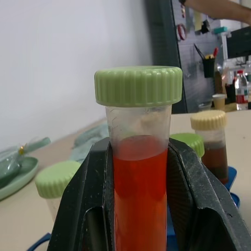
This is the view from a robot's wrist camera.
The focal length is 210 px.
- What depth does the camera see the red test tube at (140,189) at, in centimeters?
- 8.2 cm
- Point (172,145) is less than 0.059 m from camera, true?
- Nope
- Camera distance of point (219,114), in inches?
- 8.4 in
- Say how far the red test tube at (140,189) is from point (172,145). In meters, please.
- 0.022 m
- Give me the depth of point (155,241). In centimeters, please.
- 9.2 cm
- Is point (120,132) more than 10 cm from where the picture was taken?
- Nope
